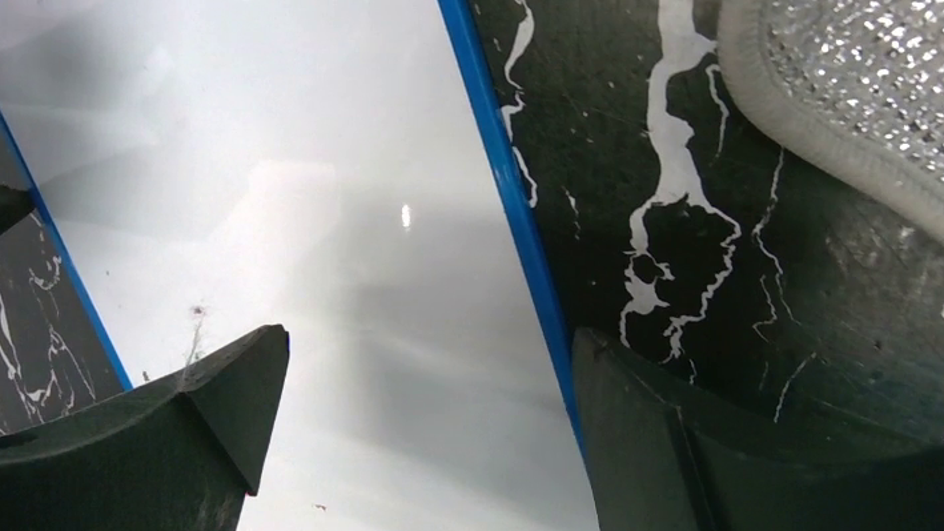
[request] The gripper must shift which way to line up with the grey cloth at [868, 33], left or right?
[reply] Right
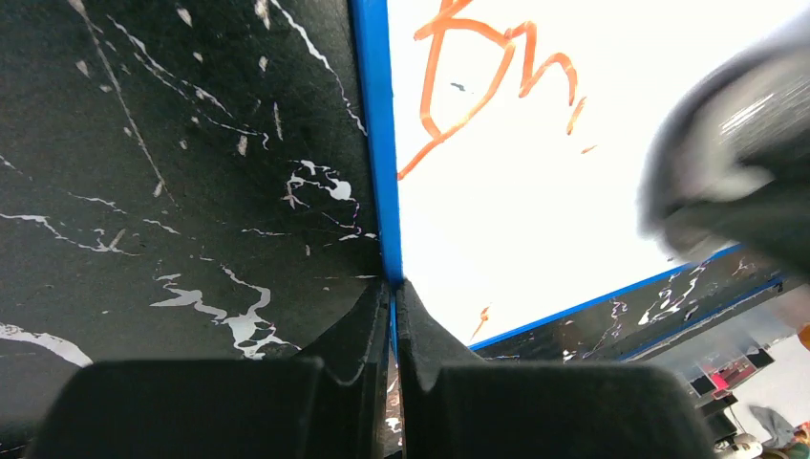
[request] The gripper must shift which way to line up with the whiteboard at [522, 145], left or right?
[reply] Right
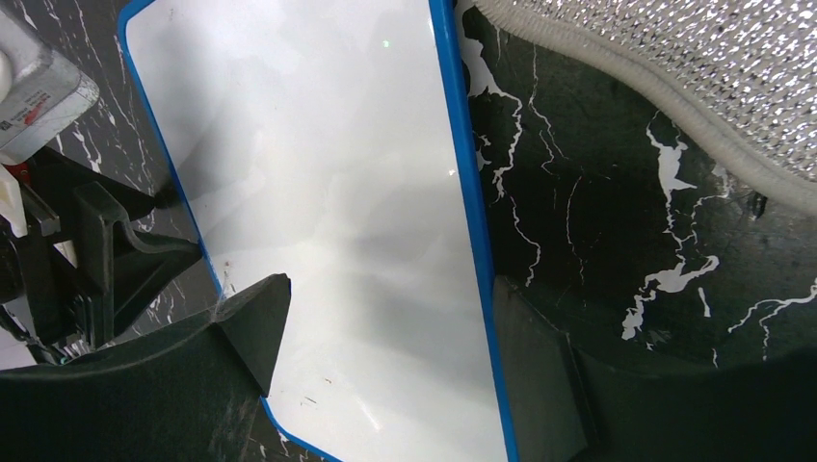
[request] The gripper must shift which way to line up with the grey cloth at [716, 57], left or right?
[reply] Right
